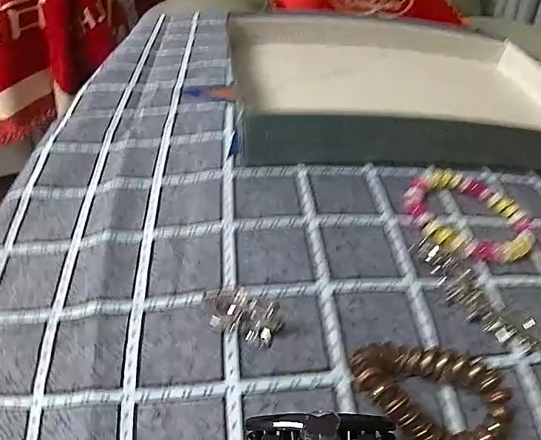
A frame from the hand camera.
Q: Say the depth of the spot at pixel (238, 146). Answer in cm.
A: 27.2
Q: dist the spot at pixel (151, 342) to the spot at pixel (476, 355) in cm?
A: 13.1
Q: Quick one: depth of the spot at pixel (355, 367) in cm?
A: 15.0
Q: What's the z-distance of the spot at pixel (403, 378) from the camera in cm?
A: 15.5
